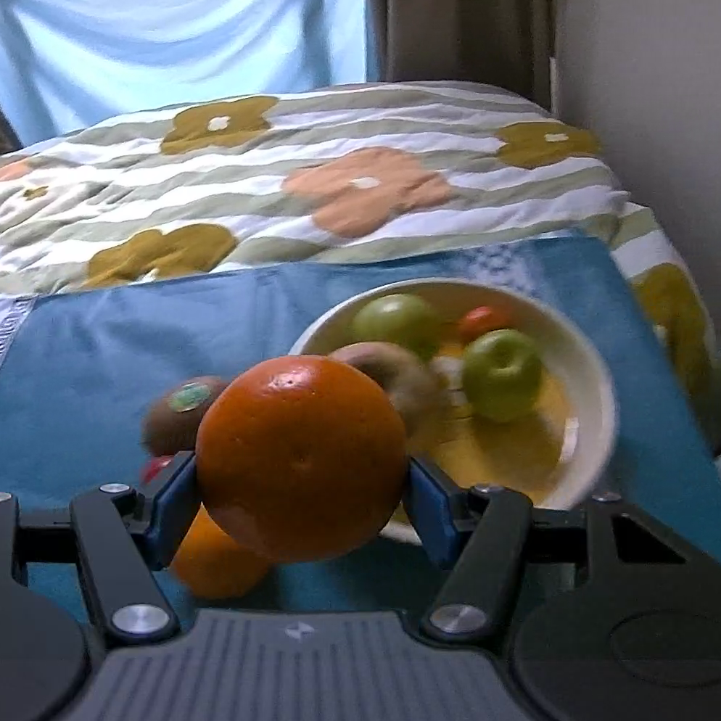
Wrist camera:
Suppose a robot must pull the white fruit bowl seen at (570, 355), not push it, so it ends up further off-centre in the image. Which side of the white fruit bowl seen at (570, 355) should the gripper hold, right or left? Return JSON.
=> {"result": "right"}
If this photo were rotated a quarter turn clockwise, which part would the white fruit bowl seen at (570, 355) end up in, top or bottom? Return JSON.
=> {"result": "bottom"}
